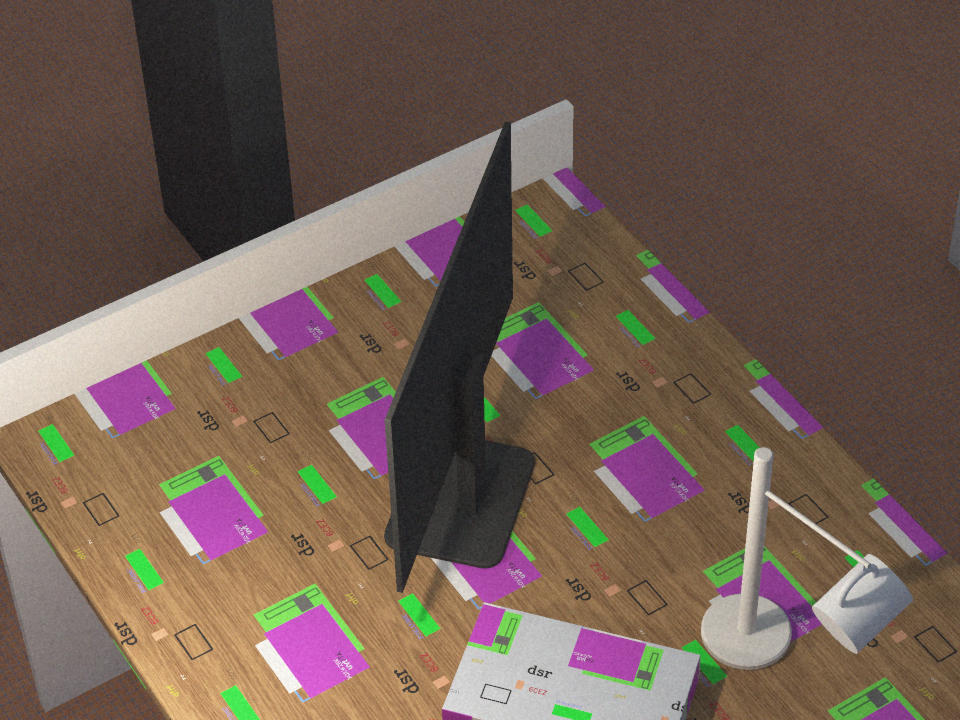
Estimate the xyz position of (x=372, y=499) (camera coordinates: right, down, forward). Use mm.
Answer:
(-152, 197, 3489)

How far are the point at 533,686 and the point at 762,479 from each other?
41.7 centimetres

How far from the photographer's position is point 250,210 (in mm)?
4467

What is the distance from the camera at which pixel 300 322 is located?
3.724 metres

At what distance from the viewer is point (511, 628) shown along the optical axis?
10.714 ft

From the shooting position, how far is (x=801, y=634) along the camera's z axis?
3317 millimetres

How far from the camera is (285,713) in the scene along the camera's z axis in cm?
324.6

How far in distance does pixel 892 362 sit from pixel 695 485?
119.1 centimetres

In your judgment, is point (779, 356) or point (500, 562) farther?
point (779, 356)

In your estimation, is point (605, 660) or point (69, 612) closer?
point (605, 660)

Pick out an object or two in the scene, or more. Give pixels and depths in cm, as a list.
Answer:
- mug (862,604): 301.1 cm

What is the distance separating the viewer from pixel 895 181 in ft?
16.103

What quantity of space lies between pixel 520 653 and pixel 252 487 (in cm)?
50.5

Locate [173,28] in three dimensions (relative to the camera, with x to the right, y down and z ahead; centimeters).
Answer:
(-53.8, -58.2, 434.4)

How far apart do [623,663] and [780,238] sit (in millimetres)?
1749

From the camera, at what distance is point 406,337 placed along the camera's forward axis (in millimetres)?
3699

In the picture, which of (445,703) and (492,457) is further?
(492,457)

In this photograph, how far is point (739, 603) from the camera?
3336 mm
